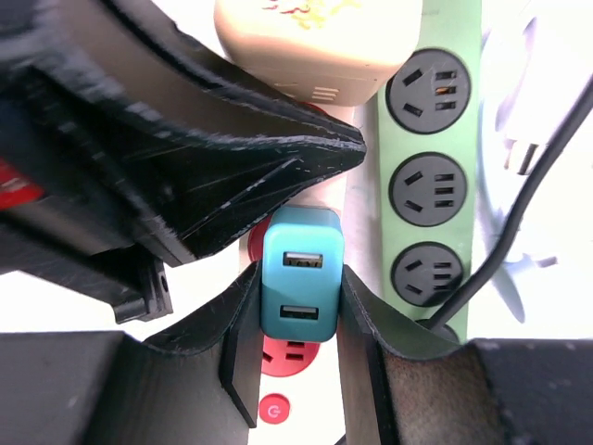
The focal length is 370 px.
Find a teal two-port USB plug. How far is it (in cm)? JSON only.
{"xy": [298, 279], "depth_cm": 12.0}
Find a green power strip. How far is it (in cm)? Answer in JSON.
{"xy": [431, 185], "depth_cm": 17.7}
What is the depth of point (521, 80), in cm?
16.5
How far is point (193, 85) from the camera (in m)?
0.09
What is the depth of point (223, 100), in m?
0.10
